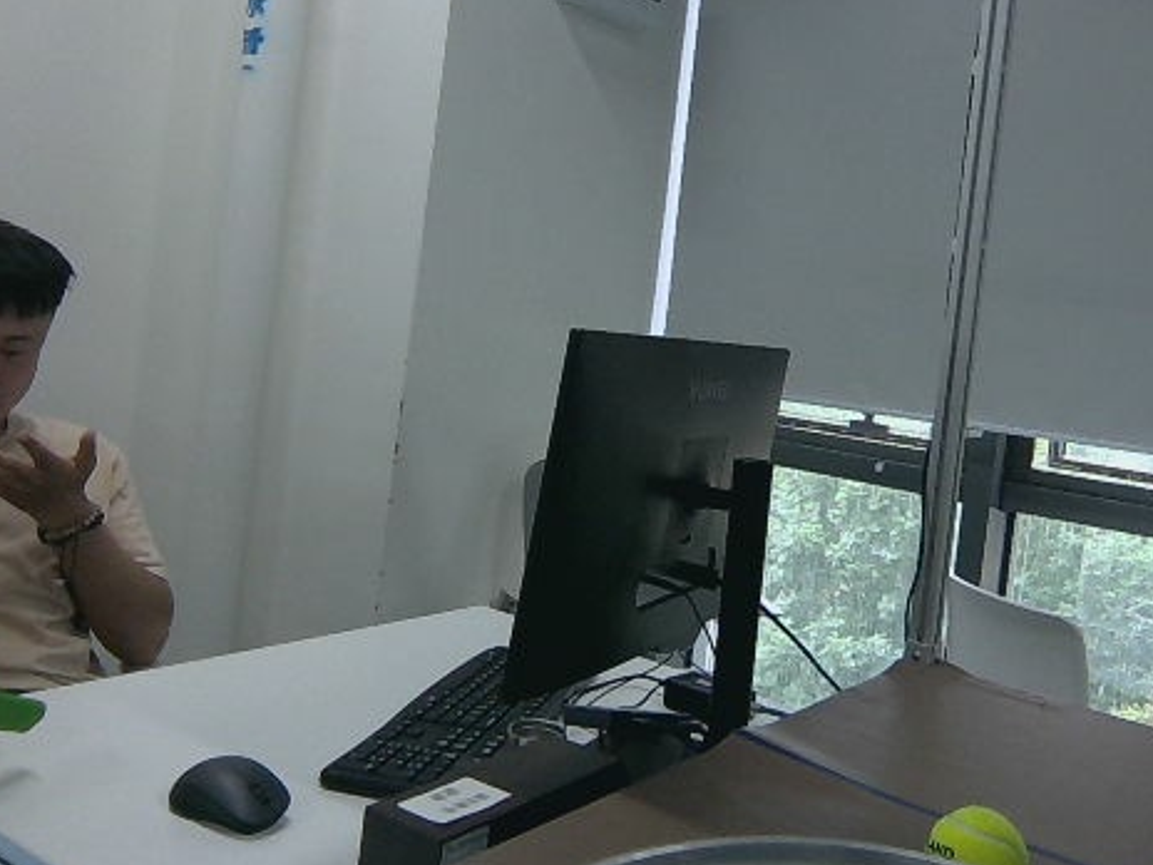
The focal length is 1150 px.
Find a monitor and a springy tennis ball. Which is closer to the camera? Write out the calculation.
Monitor: pixel (662, 416), depth ≈ 109.8 cm
Springy tennis ball: pixel (970, 836), depth ≈ 74.1 cm
Depths: 74.1 < 109.8
Closer to the camera: springy tennis ball
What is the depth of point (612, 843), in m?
0.788
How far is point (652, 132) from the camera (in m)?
2.895
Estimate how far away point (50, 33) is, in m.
2.258
